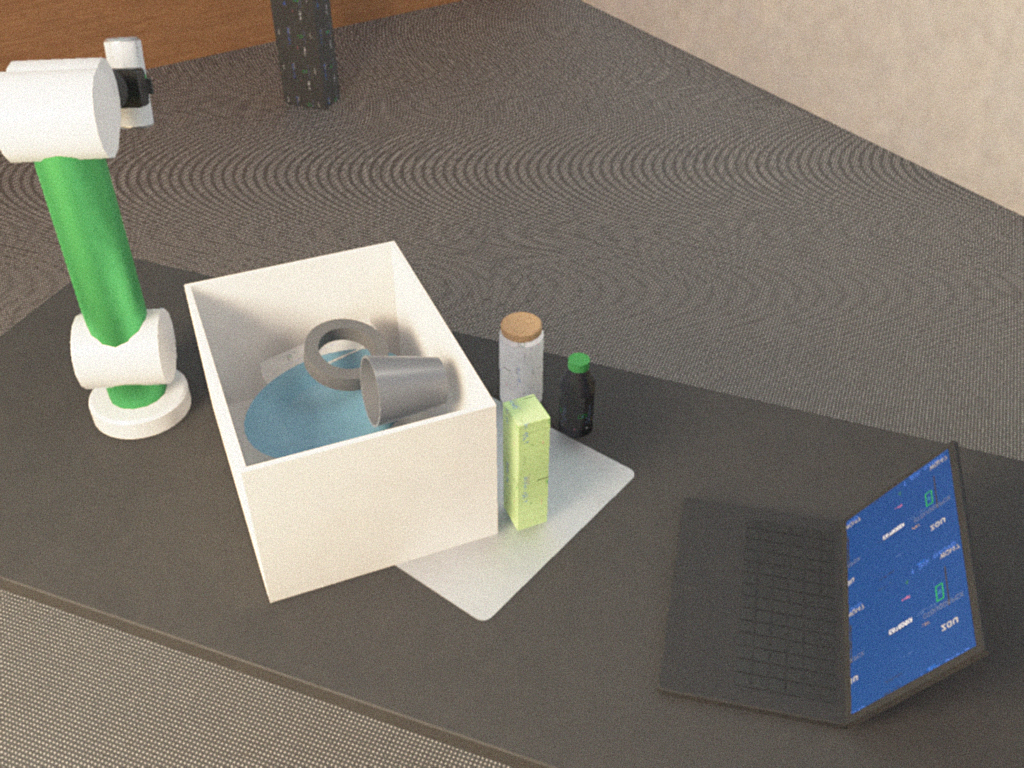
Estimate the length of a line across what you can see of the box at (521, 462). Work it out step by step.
Physical size ≈ 5.9 cm
Endpoints: (503, 462), (548, 462)
Apparent size = 548 - 503 = 45 px
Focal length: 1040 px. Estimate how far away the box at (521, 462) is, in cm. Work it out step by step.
Distance from the camera = focal length × physical size / apparent size = 1040 × 5.9 / 45 = 136.4 cm
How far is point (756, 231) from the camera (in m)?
3.357
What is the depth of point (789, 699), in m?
1.155
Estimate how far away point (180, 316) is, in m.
1.747
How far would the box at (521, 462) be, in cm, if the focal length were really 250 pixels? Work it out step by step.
Distance from the camera = focal length × physical size / apparent size = 250 × 5.9 / 45 = 32.8 cm
